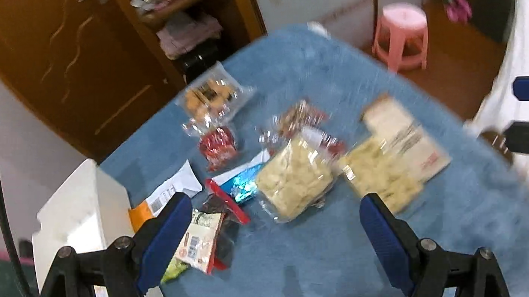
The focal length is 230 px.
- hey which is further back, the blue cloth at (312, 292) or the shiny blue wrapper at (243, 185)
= shiny blue wrapper
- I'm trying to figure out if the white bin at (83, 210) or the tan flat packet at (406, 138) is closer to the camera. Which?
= tan flat packet
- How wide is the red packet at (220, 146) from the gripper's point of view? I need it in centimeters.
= 4.4
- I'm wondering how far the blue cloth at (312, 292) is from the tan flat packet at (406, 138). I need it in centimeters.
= 20.3
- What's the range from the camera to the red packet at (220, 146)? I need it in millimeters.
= 282
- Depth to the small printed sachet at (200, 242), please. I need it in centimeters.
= 22.1
